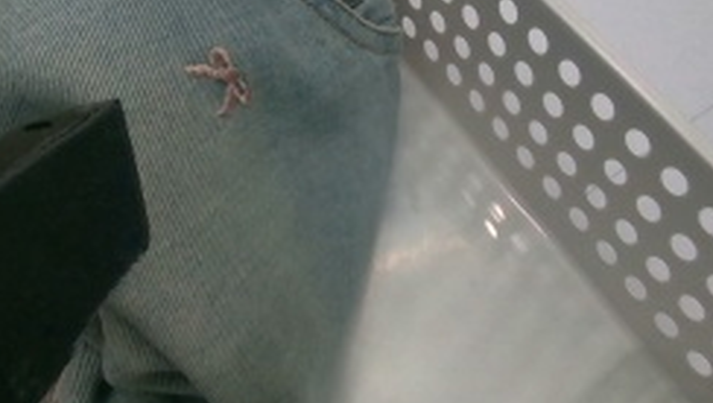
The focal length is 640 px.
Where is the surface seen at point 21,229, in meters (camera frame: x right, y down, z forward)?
(-0.035, 0.003, 0.069)

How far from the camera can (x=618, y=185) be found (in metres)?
0.193

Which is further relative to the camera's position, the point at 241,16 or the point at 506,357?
the point at 506,357

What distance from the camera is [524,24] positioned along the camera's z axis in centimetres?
19.8

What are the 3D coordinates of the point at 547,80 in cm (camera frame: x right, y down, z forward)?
(6.2, -3.9, 20.1)

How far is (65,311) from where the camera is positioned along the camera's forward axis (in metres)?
0.076

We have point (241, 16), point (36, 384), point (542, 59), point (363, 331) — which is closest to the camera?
point (36, 384)

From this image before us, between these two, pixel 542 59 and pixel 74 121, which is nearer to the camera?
pixel 74 121

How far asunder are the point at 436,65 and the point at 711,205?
12.4 cm

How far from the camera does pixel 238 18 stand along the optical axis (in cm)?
16.3

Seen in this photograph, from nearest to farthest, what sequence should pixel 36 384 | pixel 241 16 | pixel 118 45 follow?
pixel 36 384 < pixel 118 45 < pixel 241 16

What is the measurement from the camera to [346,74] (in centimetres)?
19.4

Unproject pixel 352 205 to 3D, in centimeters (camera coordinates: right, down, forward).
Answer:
(-0.1, 0.1, 19.1)

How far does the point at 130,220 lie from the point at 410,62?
0.201 m

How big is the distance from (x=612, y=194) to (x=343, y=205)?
0.284 feet

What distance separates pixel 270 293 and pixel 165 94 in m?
0.051

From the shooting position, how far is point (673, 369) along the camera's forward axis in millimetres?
207

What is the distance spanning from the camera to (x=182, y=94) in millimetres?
143

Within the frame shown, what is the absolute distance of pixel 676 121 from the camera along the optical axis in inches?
6.49

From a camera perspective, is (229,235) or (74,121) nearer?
(74,121)

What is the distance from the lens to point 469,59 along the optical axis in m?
0.234

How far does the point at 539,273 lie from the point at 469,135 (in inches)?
2.47

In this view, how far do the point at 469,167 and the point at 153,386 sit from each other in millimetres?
147
